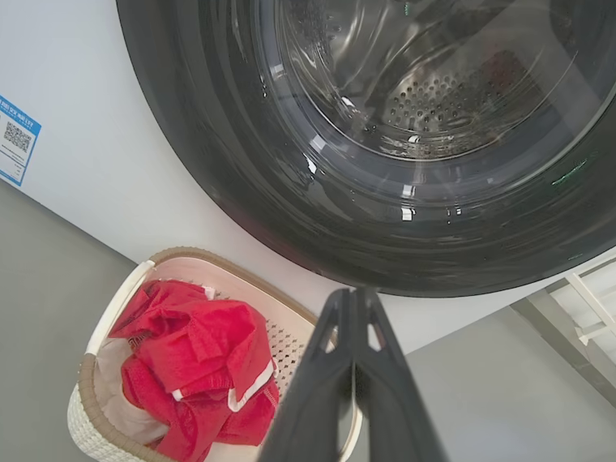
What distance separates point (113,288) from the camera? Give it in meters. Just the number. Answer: 0.532
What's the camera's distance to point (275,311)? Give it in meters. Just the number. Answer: 0.525
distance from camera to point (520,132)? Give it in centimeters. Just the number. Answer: 36.8
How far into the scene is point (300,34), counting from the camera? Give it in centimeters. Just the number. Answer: 37.4
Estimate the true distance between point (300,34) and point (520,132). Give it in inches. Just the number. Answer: 9.0
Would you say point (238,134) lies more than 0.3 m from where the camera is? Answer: yes
